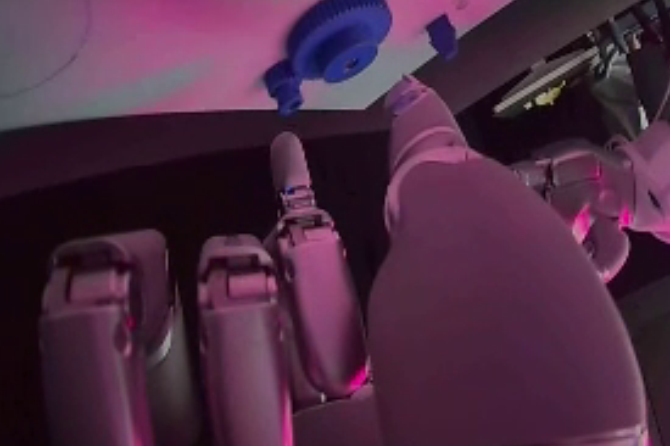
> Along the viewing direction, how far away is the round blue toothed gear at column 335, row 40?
approx. 16.1 centimetres
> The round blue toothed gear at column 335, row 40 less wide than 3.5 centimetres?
no
